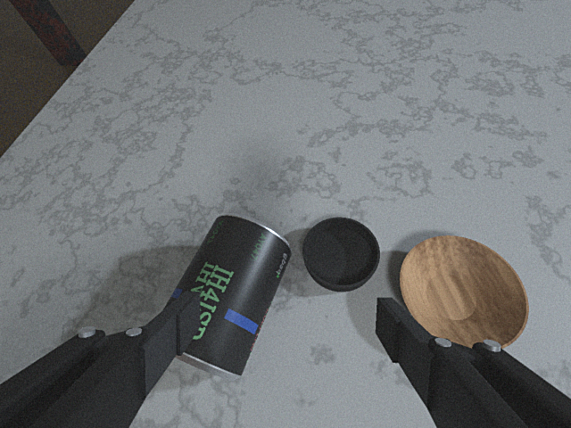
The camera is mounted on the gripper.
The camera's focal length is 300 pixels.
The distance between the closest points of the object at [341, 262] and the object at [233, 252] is 0.012 m.
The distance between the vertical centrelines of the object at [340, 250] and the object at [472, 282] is 0.100 m.
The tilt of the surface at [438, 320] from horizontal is 40 deg.
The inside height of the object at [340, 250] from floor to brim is 0.016 m.
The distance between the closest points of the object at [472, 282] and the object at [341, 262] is 0.019 m.
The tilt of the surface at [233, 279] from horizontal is 22 deg.
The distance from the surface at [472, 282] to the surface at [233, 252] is 0.207 m.
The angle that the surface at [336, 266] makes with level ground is 0 deg.
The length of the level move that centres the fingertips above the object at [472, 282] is 0.136 m.
